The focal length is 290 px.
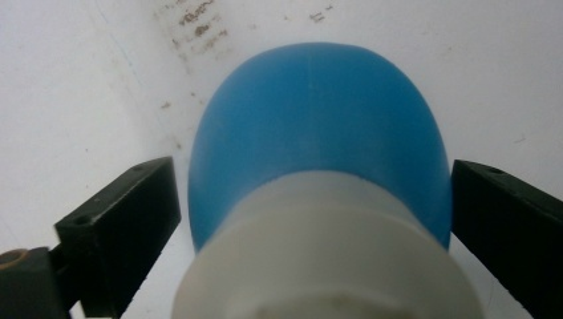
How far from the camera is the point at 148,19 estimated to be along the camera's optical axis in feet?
0.666

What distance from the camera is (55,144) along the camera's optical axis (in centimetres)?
23.3

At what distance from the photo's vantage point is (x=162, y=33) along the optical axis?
0.204 meters

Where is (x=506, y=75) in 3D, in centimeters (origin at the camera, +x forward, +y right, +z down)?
(18.9, 15.0, -5.6)

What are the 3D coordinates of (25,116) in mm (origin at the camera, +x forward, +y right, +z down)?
(230, -205, -34)

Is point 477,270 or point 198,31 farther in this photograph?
point 477,270

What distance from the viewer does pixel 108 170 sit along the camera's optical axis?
234mm

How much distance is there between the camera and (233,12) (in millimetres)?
196

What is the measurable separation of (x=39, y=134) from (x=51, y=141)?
0.036ft

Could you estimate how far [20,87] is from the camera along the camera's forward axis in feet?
0.737

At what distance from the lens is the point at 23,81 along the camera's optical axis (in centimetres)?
22.3

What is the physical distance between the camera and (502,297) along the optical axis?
22.7cm

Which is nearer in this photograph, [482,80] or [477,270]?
[482,80]

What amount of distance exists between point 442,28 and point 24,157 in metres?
0.336

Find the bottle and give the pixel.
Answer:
(312, 140)

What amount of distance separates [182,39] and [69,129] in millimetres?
120

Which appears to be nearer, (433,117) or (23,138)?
(433,117)

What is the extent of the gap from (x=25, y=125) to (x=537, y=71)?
379 millimetres
